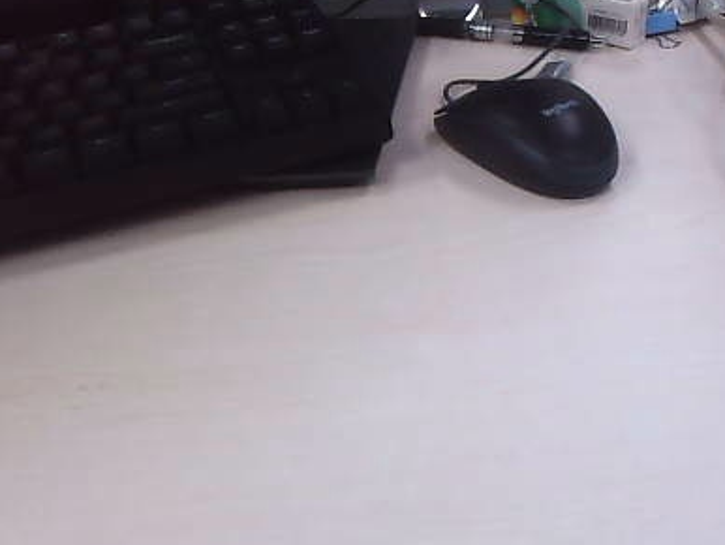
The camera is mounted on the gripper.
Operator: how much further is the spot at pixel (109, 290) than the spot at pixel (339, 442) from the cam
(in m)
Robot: 0.089 m
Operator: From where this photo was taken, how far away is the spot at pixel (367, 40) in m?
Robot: 0.557 m
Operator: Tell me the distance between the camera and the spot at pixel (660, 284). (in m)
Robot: 0.334 m
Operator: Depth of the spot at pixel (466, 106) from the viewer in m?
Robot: 0.431 m
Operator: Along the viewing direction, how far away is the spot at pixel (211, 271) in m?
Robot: 0.379 m
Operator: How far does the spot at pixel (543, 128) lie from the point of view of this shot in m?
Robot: 0.392 m
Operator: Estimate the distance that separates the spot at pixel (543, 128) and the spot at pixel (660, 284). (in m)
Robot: 0.099 m
